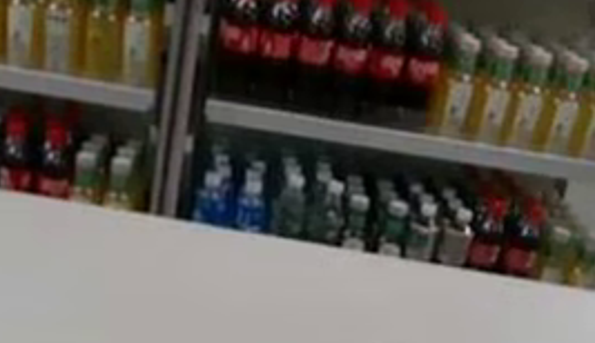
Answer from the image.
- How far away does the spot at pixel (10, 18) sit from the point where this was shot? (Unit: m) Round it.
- About 1.36 m
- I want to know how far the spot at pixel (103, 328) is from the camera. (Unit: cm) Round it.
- About 45 cm
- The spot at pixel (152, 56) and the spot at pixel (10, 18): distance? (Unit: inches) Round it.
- About 10 in
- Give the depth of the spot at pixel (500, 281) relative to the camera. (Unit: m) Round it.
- About 0.65 m
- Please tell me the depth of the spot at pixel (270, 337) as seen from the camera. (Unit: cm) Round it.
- About 48 cm
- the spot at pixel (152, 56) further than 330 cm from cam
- Nope
